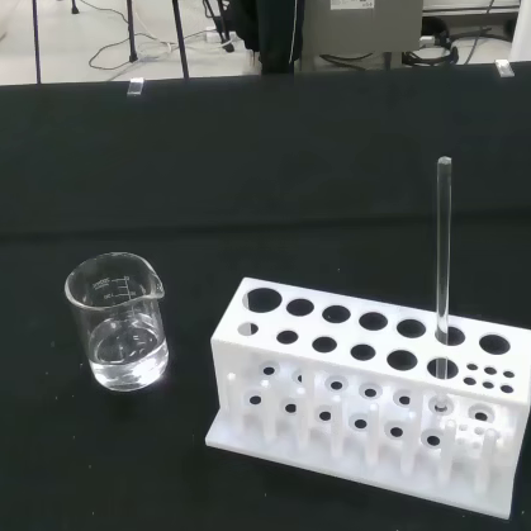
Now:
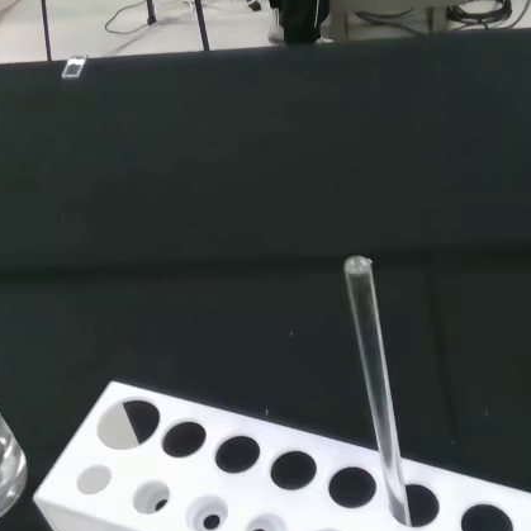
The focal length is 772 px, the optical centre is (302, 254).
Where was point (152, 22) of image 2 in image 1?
[134, 59]
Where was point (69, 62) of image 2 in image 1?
[131, 83]
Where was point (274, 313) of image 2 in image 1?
[324, 256]
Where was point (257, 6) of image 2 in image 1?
[231, 48]
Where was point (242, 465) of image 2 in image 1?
[340, 320]
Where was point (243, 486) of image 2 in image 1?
[344, 329]
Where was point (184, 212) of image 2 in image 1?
[246, 191]
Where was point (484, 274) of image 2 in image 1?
[471, 230]
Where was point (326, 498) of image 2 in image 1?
[396, 334]
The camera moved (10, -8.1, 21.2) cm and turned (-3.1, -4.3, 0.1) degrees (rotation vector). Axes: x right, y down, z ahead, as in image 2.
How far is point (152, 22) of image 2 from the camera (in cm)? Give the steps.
Match in image 1: (134, 59)
Lens distortion: small
Without the rotation = (134, 59) rotated by (3.1, 4.3, -0.1) degrees = (191, 17)
Disparity in x = 191 − 152 = 39 px
Pixels from centre = 191 − 302 = -111 px
Depth = (focal length × move right − pixels from centre × move ahead) / disparity = (772 × 10 − (-111) × 21.2) / 39 = (7720 − (-2353.2)) / 39 = 10073.2 / 39 = 258.3 cm
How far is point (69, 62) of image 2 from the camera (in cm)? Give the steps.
Match in image 1: (131, 83)
Lens distortion: small
Without the rotation = (131, 83) rotated by (3.1, 4.3, -0.1) degrees = (189, 42)
Disparity in x = 189 − 69 = 120 px
Pixels from centre = 189 − 302 = -113 px
Depth = (focal length × move right − pixels from centre × move ahead) / disparity = (772 × 10 − (-113) × 21.2) / 120 = (7720 − (-2395.6)) / 120 = 10115.6 / 120 = 84.3 cm
